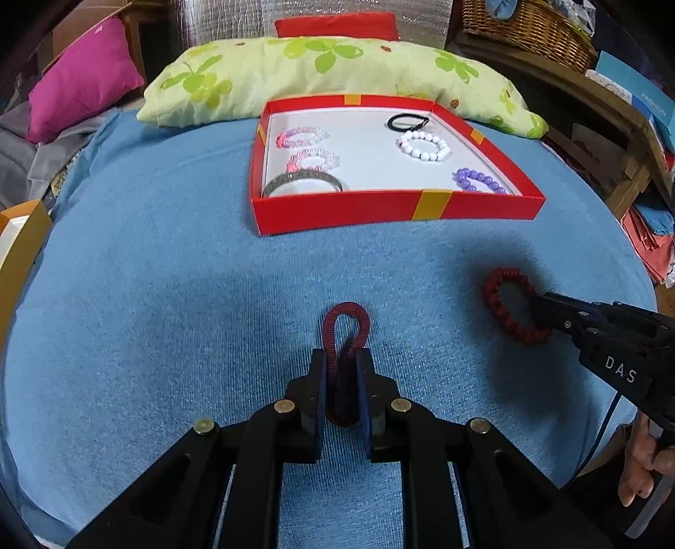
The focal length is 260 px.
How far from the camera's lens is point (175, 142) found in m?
0.30

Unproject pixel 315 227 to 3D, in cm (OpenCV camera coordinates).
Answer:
(-1.5, -4.3, 17.6)

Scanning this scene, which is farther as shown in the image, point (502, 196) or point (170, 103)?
point (170, 103)

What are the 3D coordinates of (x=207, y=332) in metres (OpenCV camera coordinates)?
(-0.074, 0.025, 0.134)

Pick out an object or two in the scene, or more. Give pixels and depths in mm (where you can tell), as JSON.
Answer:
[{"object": "green flowered pillow", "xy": [329, 76], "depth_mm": 291}, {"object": "black band", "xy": [407, 123]}, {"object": "magenta cushion", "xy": [80, 80]}, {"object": "red tray", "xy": [392, 208], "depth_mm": 172}, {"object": "basket", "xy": [527, 30]}, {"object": "white bead bracelet", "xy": [423, 145]}]

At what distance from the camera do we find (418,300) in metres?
0.15

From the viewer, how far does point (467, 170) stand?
0.722ft

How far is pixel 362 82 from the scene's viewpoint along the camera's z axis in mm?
302

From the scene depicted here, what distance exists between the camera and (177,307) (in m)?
0.14

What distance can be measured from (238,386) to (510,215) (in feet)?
0.83

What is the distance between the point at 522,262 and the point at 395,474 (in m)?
0.18

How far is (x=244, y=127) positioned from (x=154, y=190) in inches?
6.39

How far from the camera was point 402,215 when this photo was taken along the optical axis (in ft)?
0.58

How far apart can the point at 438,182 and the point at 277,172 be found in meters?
0.15

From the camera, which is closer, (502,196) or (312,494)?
(312,494)

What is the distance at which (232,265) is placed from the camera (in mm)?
160

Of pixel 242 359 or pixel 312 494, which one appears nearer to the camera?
pixel 312 494

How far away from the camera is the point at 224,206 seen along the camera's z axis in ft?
0.64
